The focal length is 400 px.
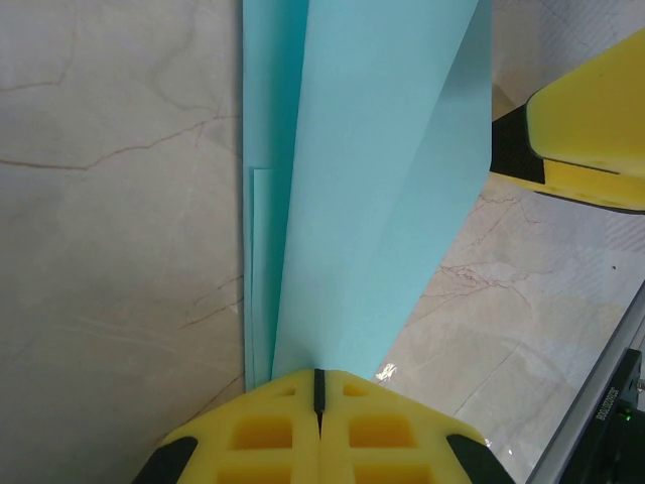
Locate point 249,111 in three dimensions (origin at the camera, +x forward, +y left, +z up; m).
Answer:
(0.076, 0.013, 0.025)

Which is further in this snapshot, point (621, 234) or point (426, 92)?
point (621, 234)

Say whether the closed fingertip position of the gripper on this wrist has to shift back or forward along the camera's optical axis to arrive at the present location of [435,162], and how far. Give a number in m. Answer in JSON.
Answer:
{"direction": "forward", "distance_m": 0.024}

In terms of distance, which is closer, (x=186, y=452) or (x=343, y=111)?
(x=186, y=452)

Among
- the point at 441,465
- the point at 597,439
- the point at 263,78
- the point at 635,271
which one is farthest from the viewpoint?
the point at 635,271

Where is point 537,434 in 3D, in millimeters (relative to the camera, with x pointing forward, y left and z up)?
(222, -125, -108)

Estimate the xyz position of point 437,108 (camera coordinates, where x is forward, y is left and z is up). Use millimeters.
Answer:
(115, -35, 39)

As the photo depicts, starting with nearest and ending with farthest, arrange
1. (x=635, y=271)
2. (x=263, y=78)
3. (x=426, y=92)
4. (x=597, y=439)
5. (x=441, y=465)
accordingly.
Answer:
(x=441, y=465), (x=263, y=78), (x=426, y=92), (x=597, y=439), (x=635, y=271)

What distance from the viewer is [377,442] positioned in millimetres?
71

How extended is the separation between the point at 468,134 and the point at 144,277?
0.11 m

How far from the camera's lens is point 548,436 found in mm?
238

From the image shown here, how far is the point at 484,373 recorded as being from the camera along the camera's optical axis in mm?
164

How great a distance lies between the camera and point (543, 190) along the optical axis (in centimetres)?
14.1

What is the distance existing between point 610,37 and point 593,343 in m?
0.20

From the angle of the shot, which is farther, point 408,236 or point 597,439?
point 597,439

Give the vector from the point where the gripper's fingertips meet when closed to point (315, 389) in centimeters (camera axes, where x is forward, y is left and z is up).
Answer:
(-1.5, 0.1, 0.6)

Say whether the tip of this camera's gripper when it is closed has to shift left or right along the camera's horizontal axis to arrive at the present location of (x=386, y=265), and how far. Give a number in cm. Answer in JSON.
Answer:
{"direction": "right", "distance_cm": 1.8}

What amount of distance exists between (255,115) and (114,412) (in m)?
0.06

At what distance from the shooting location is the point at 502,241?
0.16m

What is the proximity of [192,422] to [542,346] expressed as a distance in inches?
8.00

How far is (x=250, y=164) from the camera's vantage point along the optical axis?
3.06 inches

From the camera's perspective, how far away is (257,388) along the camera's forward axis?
0.257 ft

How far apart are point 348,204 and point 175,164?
40mm

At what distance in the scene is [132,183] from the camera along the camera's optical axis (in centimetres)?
6.4

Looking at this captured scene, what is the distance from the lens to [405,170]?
0.348 feet

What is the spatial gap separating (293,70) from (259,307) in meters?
0.05

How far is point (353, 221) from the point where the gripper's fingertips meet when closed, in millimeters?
41
